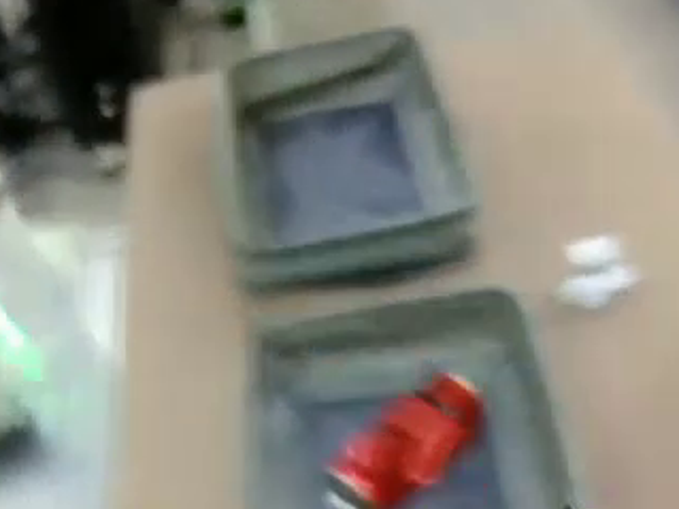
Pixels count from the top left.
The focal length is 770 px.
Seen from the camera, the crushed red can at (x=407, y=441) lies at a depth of 55.2 cm.
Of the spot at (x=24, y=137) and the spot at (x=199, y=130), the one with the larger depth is the spot at (x=24, y=137).
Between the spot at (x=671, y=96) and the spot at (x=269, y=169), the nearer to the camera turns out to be the spot at (x=269, y=169).
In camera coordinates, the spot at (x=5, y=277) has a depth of 81.4 cm.
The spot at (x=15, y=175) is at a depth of 225.9 cm.
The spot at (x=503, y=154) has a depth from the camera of 82.1 cm.
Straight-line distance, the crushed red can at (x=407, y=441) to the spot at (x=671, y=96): 213.0 cm.
